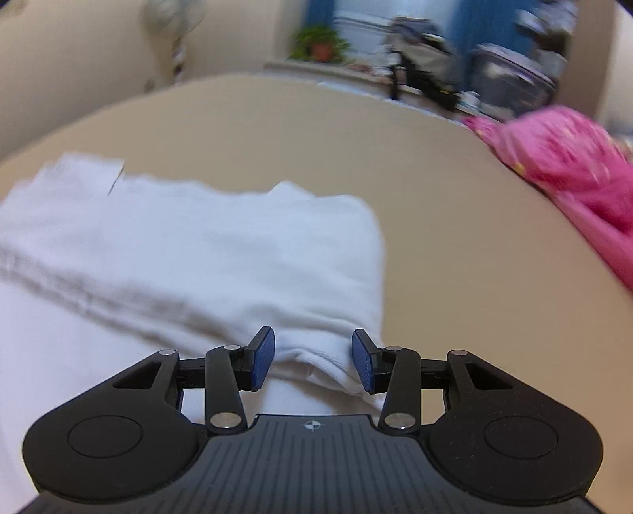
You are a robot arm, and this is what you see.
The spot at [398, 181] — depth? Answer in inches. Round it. 18
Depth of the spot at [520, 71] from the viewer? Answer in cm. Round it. 136
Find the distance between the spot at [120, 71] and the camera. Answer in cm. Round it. 136
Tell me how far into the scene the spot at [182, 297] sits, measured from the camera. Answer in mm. 155
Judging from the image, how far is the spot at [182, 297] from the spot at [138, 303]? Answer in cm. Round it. 3
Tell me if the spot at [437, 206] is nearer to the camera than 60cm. Yes.
